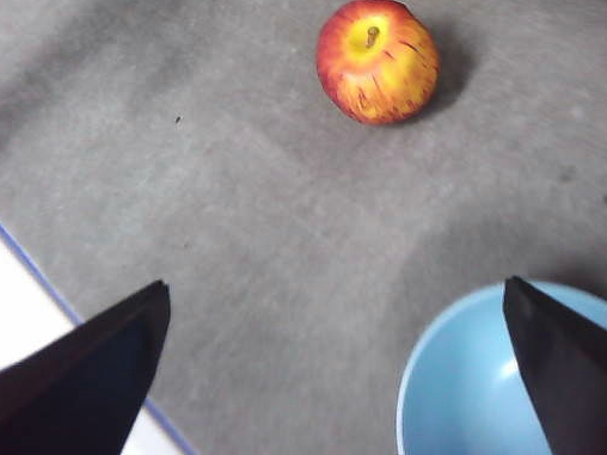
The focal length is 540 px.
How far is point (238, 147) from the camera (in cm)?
39.2
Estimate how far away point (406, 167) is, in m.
0.34
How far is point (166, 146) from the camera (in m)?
0.41
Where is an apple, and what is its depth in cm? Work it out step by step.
Pixel: (378, 60)
Edges: (331, 16), (422, 107)
Span in the image = √((422 − 331)² + (107 − 16)²) = 129 px
Actual span ≈ 7.9 cm
Distance = focal length × actual span ÷ span in the image = 540 × 7.9 ÷ 129 = 33.1 cm
